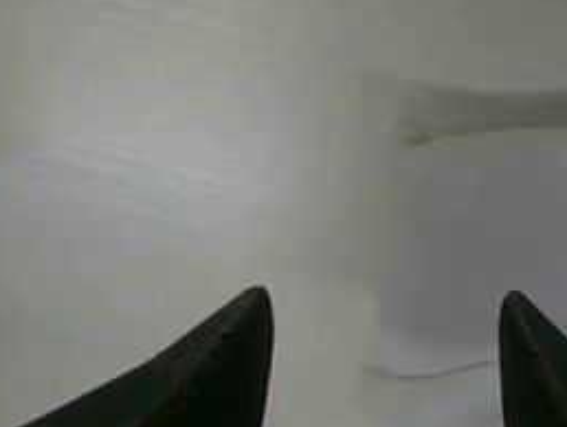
What's the as-the-crow-flies distance from pixel (40, 234) to pixel (462, 333) (metres)? Leave out the unit.
=> 0.114
What's the as-the-crow-flies distance from pixel (80, 93) to pixel (308, 174) (metres)? Leave out the unit.
=> 0.057
What's the as-the-crow-flies distance from pixel (451, 408) to pixel (447, 260) (metres)? Leave out the unit.
=> 0.051
